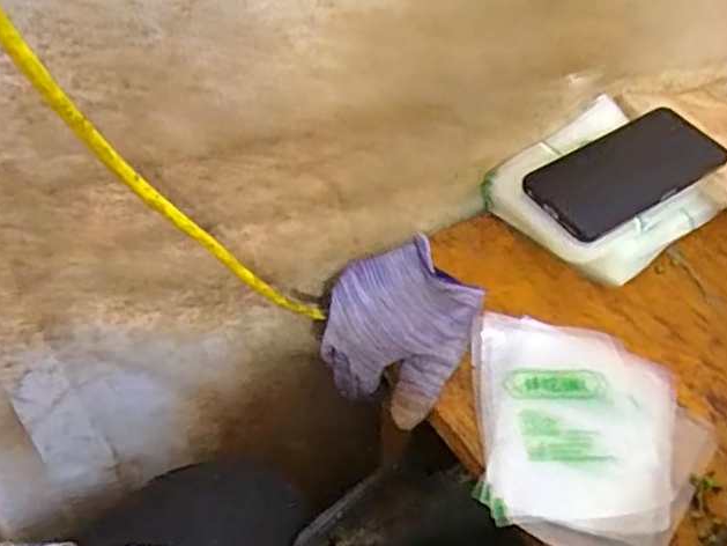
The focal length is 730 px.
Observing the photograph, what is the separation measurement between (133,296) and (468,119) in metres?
0.27

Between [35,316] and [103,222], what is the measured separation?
7.0 cm

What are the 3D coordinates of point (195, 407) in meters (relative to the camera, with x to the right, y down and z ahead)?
(-0.128, 0.103, 0.571)

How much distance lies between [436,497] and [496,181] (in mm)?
252

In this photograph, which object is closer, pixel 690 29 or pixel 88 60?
pixel 88 60

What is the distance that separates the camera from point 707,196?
1.918ft

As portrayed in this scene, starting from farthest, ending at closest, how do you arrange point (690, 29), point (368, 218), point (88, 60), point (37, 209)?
1. point (690, 29)
2. point (368, 218)
3. point (37, 209)
4. point (88, 60)

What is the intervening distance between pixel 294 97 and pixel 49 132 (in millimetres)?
136

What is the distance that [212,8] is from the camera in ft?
1.18

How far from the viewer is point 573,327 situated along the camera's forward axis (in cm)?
52.6

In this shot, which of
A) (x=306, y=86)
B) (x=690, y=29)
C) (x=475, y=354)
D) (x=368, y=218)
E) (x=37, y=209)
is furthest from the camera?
(x=690, y=29)

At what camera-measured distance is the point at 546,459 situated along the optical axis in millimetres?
449

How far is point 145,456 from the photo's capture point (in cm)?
58.4

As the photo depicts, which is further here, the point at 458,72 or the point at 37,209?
the point at 458,72

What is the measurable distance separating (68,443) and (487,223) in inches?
13.92

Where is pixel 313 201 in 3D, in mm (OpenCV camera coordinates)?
(-34, -49, 506)

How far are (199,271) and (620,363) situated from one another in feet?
0.97

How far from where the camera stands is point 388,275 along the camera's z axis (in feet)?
1.77

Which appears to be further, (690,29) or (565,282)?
(690,29)

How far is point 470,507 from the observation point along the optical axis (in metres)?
0.56

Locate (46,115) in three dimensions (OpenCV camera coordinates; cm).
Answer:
(-14.9, -7.4, 35.5)

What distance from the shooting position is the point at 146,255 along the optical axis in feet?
1.46

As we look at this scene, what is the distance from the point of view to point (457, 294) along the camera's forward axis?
51.6 centimetres
